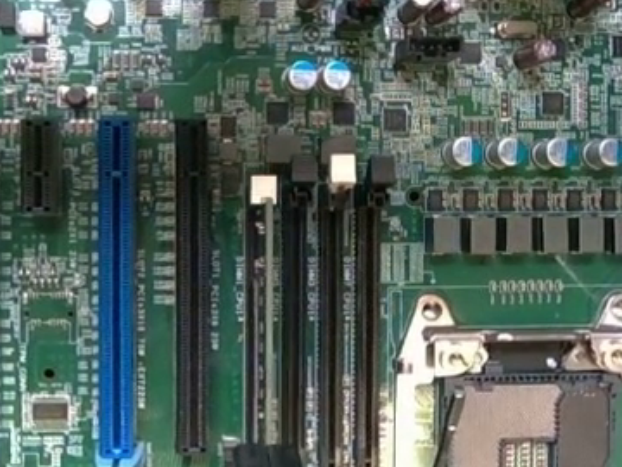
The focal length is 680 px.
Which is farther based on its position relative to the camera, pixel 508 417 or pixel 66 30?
pixel 508 417

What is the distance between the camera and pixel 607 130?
209 millimetres

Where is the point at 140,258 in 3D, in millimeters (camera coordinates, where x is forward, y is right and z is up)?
(185, -47, -7)

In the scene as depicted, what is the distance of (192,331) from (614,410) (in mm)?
124

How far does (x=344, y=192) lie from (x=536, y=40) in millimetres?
75

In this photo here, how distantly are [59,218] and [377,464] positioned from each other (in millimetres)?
113

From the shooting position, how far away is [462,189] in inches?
7.92

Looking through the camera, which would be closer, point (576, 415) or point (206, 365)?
point (206, 365)

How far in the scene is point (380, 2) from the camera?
0.176 meters

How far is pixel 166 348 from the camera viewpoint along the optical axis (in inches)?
7.40

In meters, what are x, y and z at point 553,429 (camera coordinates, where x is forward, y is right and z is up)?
(0.207, 0.069, -0.056)

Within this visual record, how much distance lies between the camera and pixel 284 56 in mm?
191

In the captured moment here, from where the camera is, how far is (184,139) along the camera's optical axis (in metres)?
0.177

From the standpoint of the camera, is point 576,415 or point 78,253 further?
point 576,415

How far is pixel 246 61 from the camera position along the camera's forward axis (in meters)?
0.189

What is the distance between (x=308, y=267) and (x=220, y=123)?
4.7 centimetres

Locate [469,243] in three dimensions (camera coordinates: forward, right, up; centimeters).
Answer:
(19.7, 4.3, -0.2)

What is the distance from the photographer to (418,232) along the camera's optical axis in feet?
0.654

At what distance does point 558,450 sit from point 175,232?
0.414ft

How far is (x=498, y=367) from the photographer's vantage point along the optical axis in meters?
0.204

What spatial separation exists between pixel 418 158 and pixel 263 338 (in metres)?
0.067
